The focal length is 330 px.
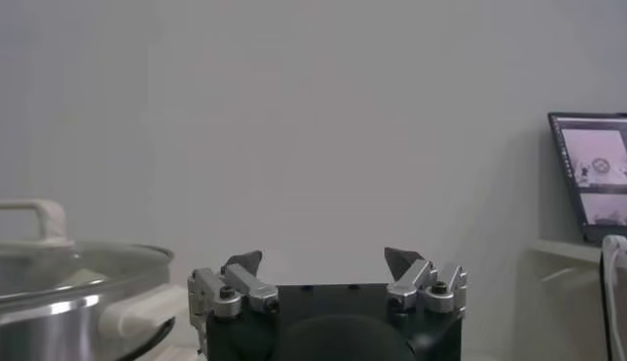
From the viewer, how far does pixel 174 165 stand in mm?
657

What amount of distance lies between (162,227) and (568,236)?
779mm

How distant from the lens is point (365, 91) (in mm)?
624

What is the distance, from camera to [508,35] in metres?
0.616

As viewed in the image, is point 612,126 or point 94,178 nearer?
point 612,126

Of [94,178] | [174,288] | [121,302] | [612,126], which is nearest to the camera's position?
[121,302]

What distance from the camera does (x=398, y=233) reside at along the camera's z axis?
60.7 cm

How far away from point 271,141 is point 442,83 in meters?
0.344

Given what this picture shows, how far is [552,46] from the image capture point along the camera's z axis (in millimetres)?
612

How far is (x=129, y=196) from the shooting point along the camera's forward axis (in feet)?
2.163

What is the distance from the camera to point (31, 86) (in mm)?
661

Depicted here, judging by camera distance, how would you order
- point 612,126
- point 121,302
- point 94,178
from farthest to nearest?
point 94,178
point 612,126
point 121,302

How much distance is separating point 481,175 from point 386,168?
0.177m

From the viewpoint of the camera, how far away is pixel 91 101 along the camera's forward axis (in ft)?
2.183

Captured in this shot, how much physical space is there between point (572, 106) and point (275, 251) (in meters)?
0.626

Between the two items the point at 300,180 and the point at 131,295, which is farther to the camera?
the point at 300,180

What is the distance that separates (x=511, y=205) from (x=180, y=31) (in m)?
0.730

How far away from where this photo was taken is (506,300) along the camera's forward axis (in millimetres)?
587

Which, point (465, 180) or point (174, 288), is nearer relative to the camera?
point (174, 288)

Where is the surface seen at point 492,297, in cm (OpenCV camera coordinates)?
(33.0, 21.6, 58.9)

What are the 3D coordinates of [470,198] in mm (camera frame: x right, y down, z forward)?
(294, 34, 603)

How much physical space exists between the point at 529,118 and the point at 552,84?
7.9cm

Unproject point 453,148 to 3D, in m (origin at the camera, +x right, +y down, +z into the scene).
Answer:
(0.265, -0.060, 0.610)
